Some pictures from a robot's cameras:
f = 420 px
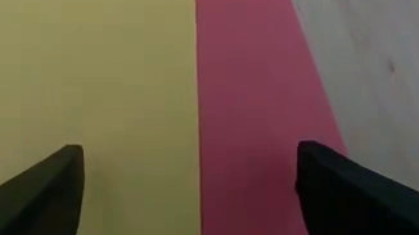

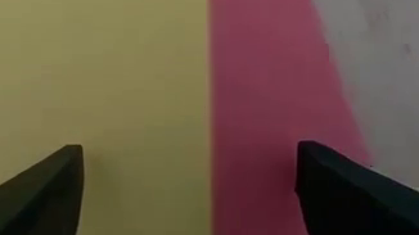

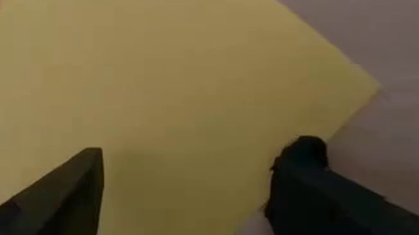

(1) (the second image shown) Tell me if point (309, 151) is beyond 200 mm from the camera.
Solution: Nope.
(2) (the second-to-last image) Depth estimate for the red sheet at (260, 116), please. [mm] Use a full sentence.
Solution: The red sheet at (260, 116) has a depth from the camera of 121 mm.
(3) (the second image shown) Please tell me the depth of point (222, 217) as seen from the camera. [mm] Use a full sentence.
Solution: The camera is separated from point (222, 217) by 118 mm.
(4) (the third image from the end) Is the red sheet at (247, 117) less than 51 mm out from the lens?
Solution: Nope.
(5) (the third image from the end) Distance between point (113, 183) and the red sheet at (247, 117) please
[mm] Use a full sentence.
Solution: Point (113, 183) and the red sheet at (247, 117) are 43 mm apart.
